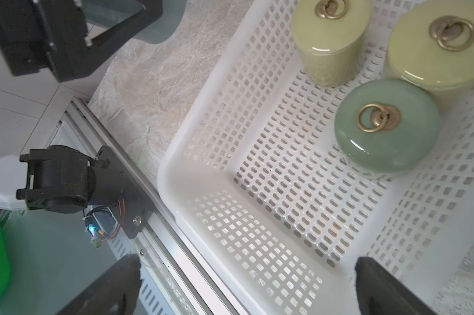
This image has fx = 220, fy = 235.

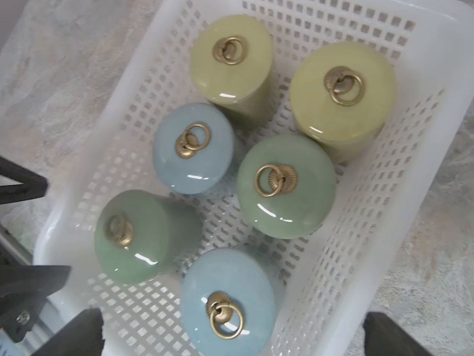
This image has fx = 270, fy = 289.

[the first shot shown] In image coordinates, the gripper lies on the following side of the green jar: left.
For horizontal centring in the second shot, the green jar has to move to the right.
